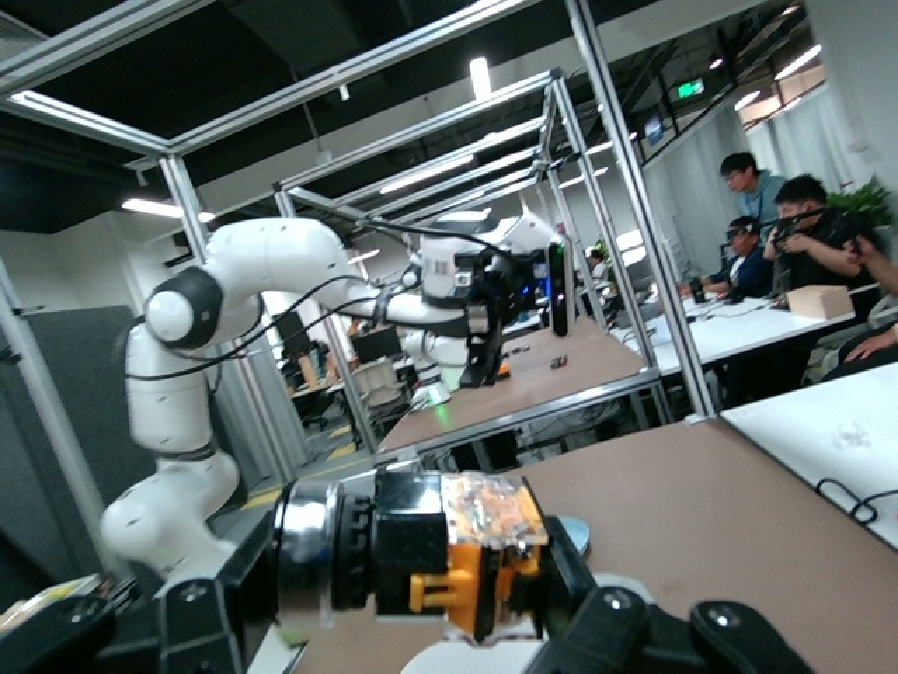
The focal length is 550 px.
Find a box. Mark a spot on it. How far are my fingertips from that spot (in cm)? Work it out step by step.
Where the fingertips would meet: at (416, 537), depth ≈ 16.4 cm
Box: at (811, 301), depth ≈ 199.0 cm
Ahead = object depth − fingertip depth = 199.0 − 16.4 = 182.6 cm
Right of the fingertips ≈ 134.0 cm
Down from the fingertips ≈ -20.1 cm
Total distance = √(ahead² + right² + down²) = √(182.6² + 134.0² + (-20.1)²) = 227.4 cm
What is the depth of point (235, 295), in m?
0.760
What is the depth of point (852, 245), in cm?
220.7
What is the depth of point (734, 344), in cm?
201.6
